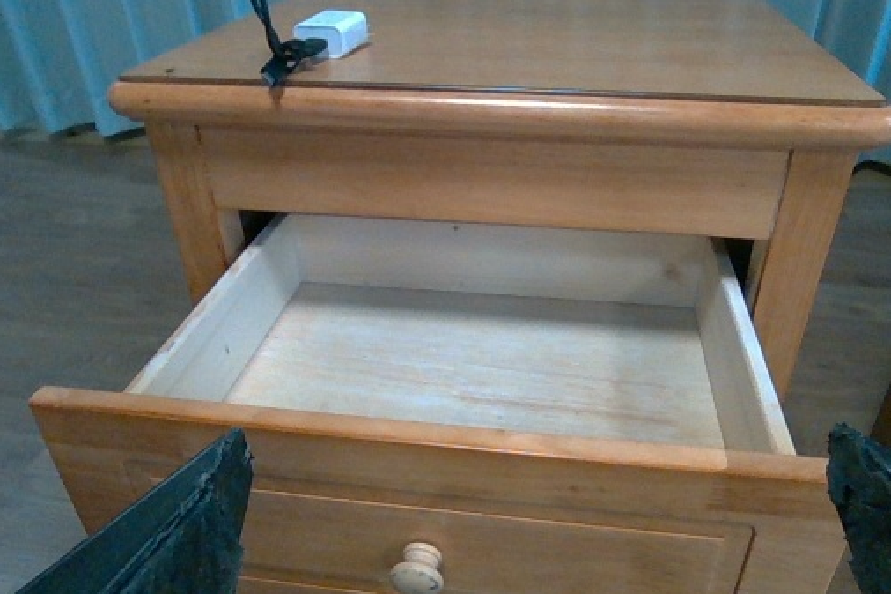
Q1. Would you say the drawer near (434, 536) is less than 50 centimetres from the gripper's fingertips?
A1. Yes

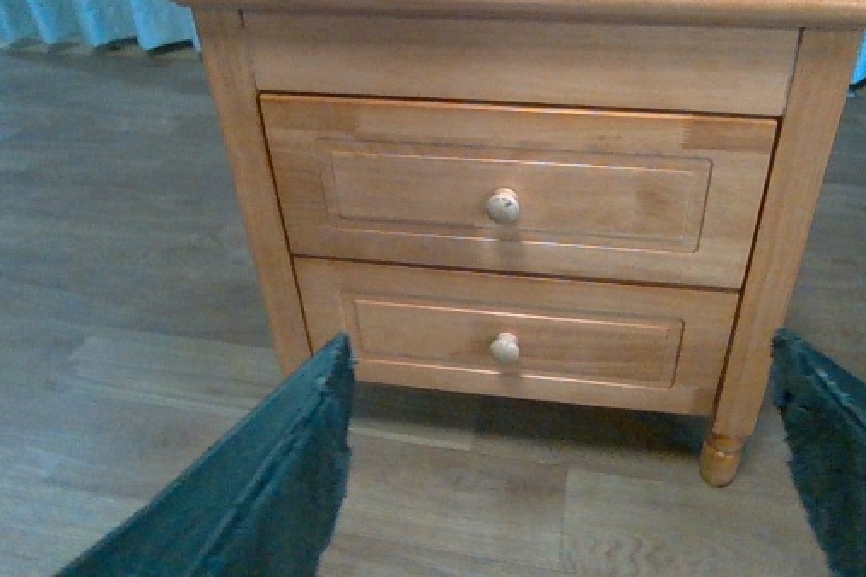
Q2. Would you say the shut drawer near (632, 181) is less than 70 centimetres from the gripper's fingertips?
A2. Yes

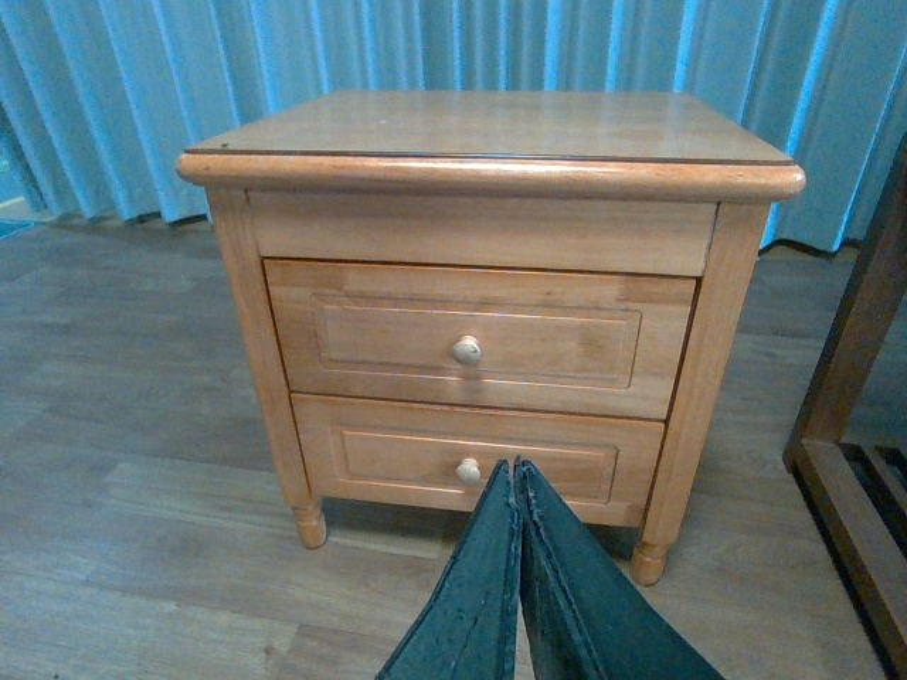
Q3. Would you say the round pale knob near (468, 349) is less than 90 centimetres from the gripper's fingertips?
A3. Yes

